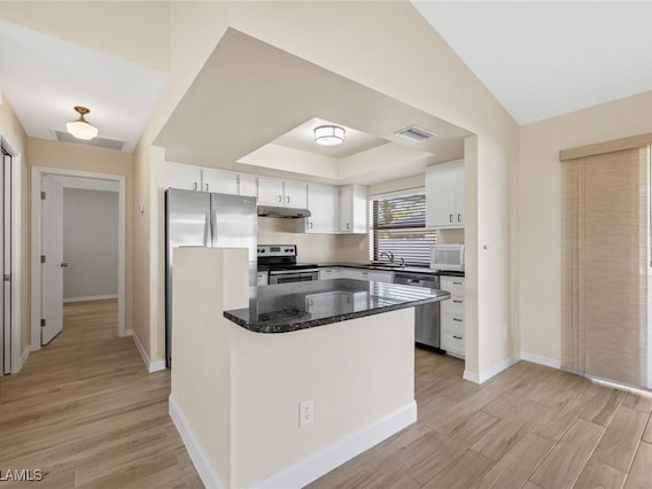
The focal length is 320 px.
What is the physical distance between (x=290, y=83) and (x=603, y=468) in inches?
110

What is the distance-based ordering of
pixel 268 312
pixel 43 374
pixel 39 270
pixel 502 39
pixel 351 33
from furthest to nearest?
pixel 39 270, pixel 43 374, pixel 502 39, pixel 351 33, pixel 268 312

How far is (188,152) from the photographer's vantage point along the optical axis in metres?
3.30

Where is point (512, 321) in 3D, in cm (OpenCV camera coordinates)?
(191, 79, 326)

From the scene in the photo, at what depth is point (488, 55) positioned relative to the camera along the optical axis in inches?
101

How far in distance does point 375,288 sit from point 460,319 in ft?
5.40

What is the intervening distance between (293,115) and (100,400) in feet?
8.77

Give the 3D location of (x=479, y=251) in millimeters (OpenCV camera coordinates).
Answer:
(1356, 66, 2824)

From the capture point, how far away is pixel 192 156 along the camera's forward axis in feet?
11.4

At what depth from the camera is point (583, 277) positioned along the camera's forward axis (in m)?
2.91

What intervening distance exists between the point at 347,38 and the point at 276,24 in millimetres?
477

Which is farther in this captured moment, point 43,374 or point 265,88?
point 43,374

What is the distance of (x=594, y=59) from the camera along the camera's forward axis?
2438 mm

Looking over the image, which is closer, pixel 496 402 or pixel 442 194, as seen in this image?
pixel 496 402

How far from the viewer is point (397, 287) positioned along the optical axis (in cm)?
226

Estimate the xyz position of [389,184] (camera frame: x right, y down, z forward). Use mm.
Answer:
(976, -918, 4896)

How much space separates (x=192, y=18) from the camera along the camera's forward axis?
193cm

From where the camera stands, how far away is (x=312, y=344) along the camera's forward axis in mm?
1669

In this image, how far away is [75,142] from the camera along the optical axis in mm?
3941

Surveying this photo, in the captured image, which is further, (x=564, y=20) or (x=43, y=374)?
(x=43, y=374)

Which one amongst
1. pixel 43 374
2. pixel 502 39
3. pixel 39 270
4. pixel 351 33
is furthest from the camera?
pixel 39 270

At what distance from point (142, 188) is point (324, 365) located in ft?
9.60

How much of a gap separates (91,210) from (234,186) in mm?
5222
